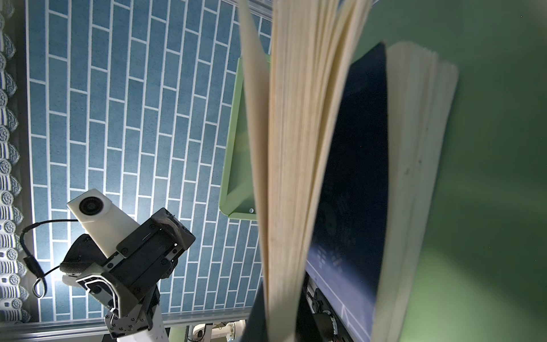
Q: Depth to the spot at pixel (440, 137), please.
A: 3.5in.
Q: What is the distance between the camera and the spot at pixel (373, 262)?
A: 3.6in.
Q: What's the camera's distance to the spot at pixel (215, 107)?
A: 23.7in.
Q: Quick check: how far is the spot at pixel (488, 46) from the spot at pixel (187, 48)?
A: 25.6in.
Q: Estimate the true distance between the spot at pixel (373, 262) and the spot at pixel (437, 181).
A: 1.9in.
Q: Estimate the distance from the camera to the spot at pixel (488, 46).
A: 3.2in.
